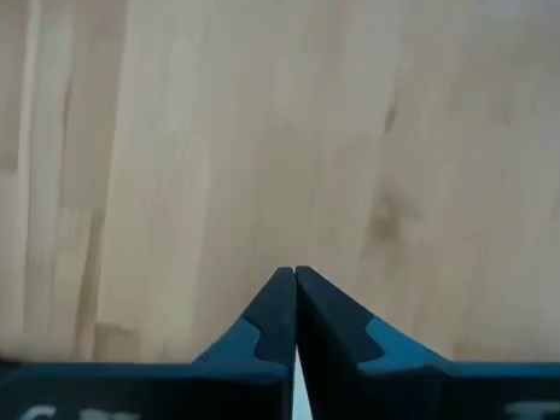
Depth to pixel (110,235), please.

355 mm

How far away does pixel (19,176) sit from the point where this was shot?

354 mm

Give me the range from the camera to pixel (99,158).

348 mm

